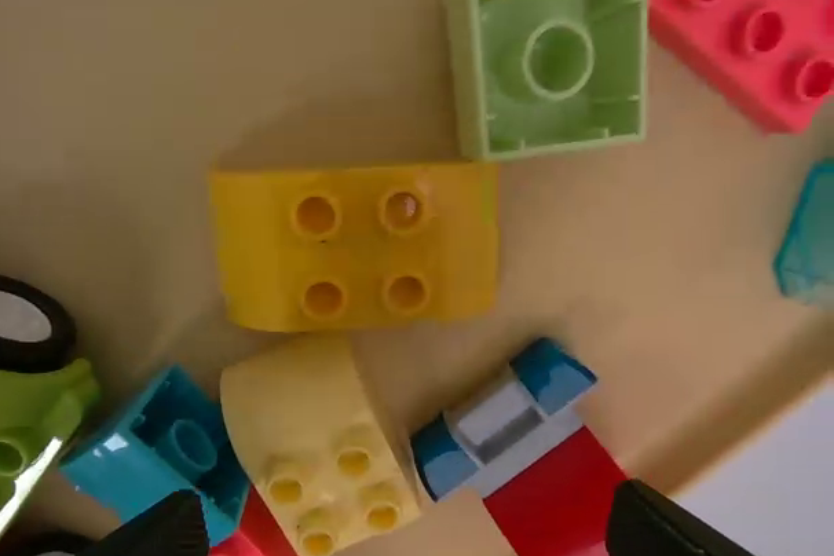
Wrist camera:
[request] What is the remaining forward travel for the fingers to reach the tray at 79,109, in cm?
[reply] 5.2 centimeters
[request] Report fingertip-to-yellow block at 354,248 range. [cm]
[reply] 5.1 centimeters
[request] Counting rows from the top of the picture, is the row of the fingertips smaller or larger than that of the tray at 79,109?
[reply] Larger
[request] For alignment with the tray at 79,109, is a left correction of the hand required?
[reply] Yes
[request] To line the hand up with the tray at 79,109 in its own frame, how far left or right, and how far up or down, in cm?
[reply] Left by 7.0 centimeters, up by 6.3 centimeters
